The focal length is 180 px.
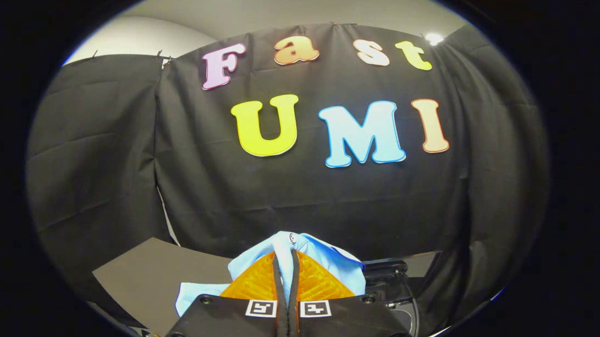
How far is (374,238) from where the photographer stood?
30.50 inches

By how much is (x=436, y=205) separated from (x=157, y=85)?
68.71 inches

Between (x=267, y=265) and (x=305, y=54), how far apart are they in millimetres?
999

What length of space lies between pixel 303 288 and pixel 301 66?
3.131ft

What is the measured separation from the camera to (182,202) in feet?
2.581

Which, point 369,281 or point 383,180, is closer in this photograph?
point 369,281

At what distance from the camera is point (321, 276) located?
3.52 inches

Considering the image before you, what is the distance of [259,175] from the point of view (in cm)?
84.4

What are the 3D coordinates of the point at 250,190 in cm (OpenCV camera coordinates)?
(-24.0, 11.9, 84.6)

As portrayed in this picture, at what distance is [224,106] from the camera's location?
0.809m

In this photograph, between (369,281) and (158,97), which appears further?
(158,97)

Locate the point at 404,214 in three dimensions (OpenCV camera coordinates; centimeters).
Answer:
(50.7, 24.1, 73.5)

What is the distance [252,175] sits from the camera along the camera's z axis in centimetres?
84.5

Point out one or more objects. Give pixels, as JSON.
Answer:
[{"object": "washing machine", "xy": [398, 294]}, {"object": "black cloth wall", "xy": [98, 168]}]

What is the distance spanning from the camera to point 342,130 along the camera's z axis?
753 millimetres

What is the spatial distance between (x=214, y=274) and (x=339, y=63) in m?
1.028

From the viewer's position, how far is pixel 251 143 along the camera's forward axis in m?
0.826

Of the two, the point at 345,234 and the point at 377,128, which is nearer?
the point at 377,128
